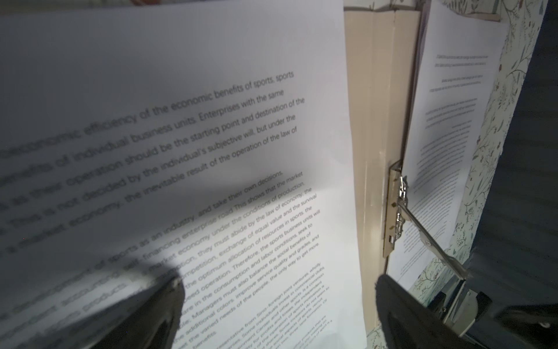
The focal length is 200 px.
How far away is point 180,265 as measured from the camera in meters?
0.093

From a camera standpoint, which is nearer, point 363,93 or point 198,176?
point 198,176

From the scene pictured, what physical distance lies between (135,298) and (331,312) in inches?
6.35

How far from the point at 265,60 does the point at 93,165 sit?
79 millimetres

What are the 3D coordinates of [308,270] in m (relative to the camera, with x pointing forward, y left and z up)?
(0.147, -0.022, -0.067)

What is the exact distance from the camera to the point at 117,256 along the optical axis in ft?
0.256

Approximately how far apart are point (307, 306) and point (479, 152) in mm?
382

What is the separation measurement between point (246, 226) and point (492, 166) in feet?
1.817

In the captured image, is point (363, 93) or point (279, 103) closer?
point (279, 103)

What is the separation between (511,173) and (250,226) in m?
0.661

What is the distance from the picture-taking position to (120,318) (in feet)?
0.277

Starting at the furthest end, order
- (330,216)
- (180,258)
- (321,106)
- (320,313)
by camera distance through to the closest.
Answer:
(320,313)
(330,216)
(321,106)
(180,258)

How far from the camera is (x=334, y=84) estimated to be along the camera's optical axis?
4.61 inches

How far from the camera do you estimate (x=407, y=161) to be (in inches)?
7.55

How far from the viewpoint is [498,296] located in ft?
1.716

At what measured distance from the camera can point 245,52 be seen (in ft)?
0.283

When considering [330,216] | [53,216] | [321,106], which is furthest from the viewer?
[330,216]

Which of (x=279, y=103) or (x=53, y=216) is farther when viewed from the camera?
(x=279, y=103)

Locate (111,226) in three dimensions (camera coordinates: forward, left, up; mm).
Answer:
(75, 64, -19)

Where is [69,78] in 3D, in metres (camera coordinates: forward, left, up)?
(0.061, 0.065, 0.028)

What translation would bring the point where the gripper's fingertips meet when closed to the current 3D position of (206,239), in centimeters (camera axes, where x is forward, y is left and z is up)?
(0.3, 3.5, 2.1)

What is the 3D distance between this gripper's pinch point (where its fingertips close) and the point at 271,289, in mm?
42

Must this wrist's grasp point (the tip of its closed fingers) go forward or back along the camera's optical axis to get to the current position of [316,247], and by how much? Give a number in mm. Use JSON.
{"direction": "forward", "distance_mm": 50}

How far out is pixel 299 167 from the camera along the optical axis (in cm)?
11.7

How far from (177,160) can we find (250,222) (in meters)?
0.048

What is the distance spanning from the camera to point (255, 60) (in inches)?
3.52

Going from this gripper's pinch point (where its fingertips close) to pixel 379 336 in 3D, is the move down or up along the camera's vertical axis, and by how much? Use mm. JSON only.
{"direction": "down", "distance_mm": 166}
